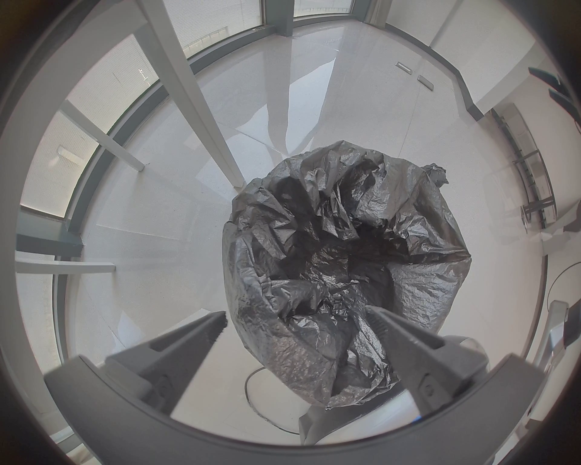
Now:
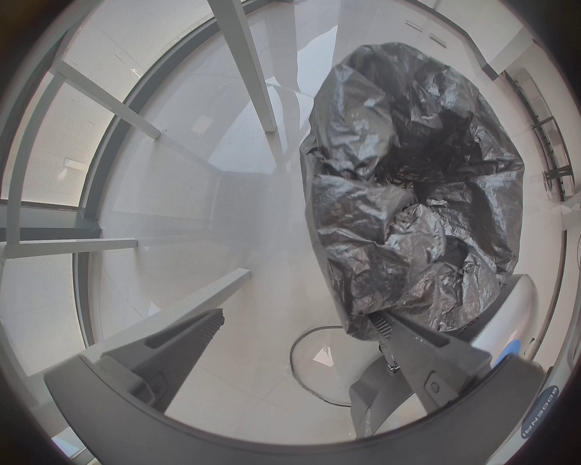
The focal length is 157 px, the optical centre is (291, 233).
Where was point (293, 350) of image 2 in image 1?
[248, 382]
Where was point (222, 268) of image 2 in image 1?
[189, 304]
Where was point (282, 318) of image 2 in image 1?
[238, 353]
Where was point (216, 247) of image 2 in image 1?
[184, 285]
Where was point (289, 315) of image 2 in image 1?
[244, 352]
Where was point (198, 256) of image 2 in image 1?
[168, 290]
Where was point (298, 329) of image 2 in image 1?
[252, 364]
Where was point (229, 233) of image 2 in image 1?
[196, 275]
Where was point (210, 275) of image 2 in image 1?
[178, 309]
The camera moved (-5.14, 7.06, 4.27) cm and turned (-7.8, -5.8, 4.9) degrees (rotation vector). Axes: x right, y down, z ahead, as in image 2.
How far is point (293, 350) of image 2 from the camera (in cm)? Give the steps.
Same point in image 1: (248, 382)
Lens distortion: too large to triangulate
Depth ~ 31.5 cm
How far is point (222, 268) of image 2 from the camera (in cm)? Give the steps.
Same point in image 1: (189, 304)
Lens distortion: too large to triangulate
Depth ~ 32.4 cm
